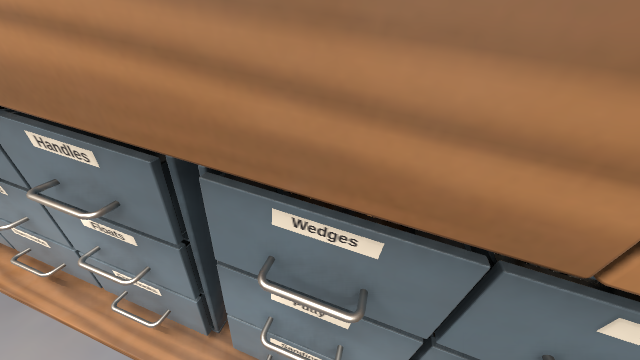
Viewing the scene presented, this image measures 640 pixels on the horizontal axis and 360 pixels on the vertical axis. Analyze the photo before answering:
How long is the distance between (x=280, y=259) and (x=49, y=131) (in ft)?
0.936

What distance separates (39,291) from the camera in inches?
18.62

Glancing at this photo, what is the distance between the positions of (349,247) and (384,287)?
5.6cm

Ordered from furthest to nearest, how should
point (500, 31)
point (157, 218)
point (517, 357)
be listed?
point (157, 218), point (517, 357), point (500, 31)

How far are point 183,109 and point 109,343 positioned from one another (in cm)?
58.1

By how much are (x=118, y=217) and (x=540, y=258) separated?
15.81 inches

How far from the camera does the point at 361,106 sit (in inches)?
2.35

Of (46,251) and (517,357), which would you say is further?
(46,251)

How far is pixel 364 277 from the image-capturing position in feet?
0.698

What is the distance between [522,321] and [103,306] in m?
0.686

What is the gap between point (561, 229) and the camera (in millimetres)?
60

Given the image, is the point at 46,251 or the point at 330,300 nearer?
the point at 330,300

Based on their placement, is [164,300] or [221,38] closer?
[221,38]

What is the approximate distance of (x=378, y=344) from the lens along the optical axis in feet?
0.871

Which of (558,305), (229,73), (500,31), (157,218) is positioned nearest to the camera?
(500,31)

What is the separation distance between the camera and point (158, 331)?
442 mm

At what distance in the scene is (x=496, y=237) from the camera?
2.65 inches

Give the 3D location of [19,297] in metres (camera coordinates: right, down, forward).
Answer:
(-0.610, 0.238, 0.460)

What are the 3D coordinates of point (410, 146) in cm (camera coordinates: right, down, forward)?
(2.4, -0.9, 6.1)

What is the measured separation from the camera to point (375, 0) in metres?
0.048

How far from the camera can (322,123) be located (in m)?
0.065

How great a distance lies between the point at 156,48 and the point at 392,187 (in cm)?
8.3

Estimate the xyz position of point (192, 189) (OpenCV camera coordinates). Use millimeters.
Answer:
(-151, 11, 269)
